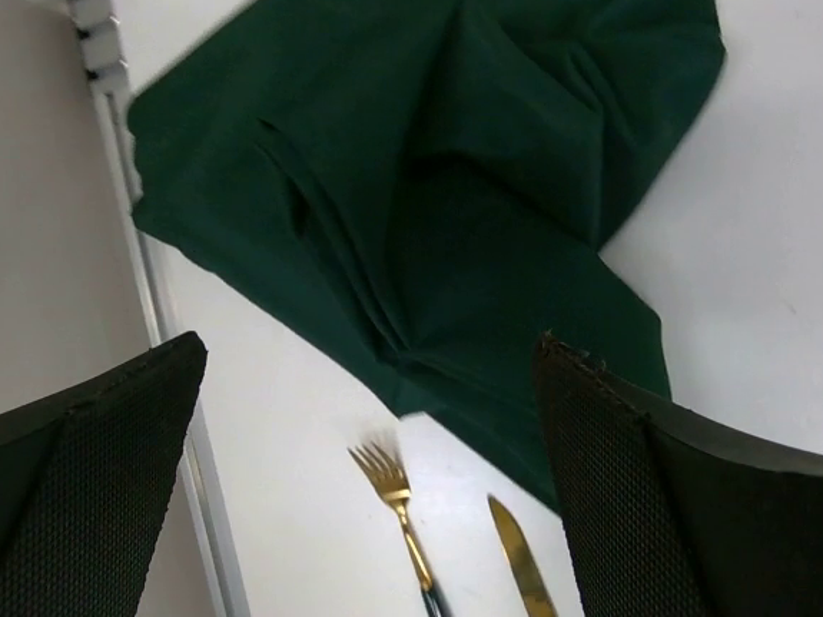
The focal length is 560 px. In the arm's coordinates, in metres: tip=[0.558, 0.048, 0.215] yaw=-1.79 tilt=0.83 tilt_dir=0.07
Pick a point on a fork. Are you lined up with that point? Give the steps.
Fork: at (381, 465)
Spot straight below the gripper: (444, 294)
Gap right in the picture: about -0.058 m
Gap up in the picture: about -0.127 m
Picture right, in the arm's axes = (cos(yaw), sin(yaw)) = (cos(-1.79), sin(-1.79)) = (-0.217, -0.976)
Picture up, in the arm's axes = (-sin(yaw), cos(yaw)) = (0.976, -0.217)
Move = gap right * picture right + gap up * picture up = -0.058 * (-0.217, -0.976) + (-0.127) * (0.976, -0.217) = (-0.111, 0.084) m
Goal = tip + move = (0.558, 0.048) + (-0.111, 0.084) = (0.447, 0.132) m
Length of the move = sqrt((-0.111)^2 + 0.084^2) = 0.139 m
Lined up (within 0.02 m)? 0.139 >= 0.02, so no
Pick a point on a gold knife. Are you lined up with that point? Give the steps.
Gold knife: at (527, 577)
Spot straight below the gripper: (444, 294)
Gap right in the picture: about 0.037 m
Gap up in the picture: about -0.189 m
Picture right, in the arm's axes = (cos(yaw), sin(yaw)) = (cos(-1.79), sin(-1.79)) = (-0.217, -0.976)
Picture up, in the arm's axes = (-sin(yaw), cos(yaw)) = (0.976, -0.217)
Move = gap right * picture right + gap up * picture up = 0.037 * (-0.217, -0.976) + (-0.189) * (0.976, -0.217) = (-0.192, 0.005) m
Goal = tip + move = (0.558, 0.048) + (-0.192, 0.005) = (0.366, 0.053) m
Length of the move = sqrt((-0.192)^2 + 0.005^2) = 0.192 m
Lined up (within 0.02 m)? 0.192 >= 0.02, so no
